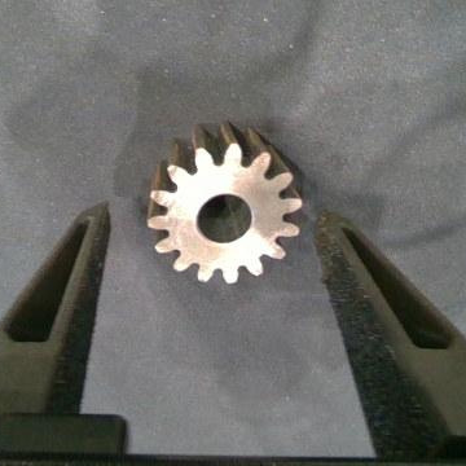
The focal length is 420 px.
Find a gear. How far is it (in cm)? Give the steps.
Location: (227, 227)
Endpoints: (150, 196), (295, 210)
Apparent span = √((295 - 150)² + (210 - 196)²) = 146 px
Real span ≈ 4.0 cm
Depth = focal length × real span / apparent span = 420 × 4.0 / 146 = 11.5 cm
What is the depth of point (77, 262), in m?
0.101
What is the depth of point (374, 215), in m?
0.147
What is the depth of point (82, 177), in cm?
13.8
